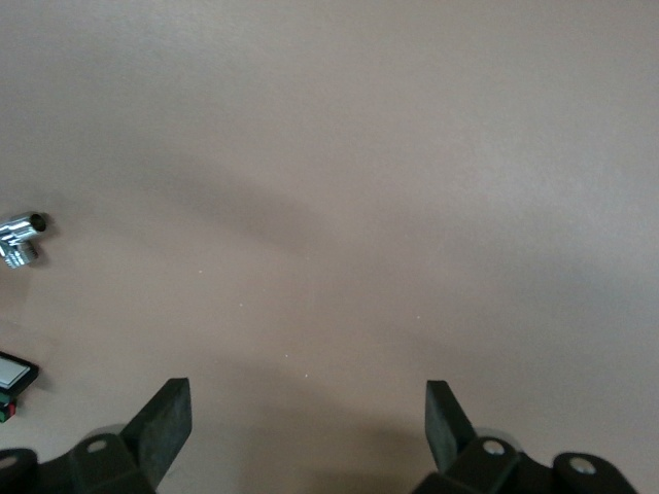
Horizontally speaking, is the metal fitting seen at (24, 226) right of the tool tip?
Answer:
No
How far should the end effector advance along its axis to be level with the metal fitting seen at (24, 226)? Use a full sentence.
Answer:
Depth-wise, along the approach, the metal fitting seen at (24, 226) lies in front of the fingers by 13.9 centimeters.
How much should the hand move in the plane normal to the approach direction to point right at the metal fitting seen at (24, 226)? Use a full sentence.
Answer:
To center the metal fitting seen at (24, 226) on the tool axis, the gripper moves 22.2 centimeters to the left and 6.9 centimeters up.
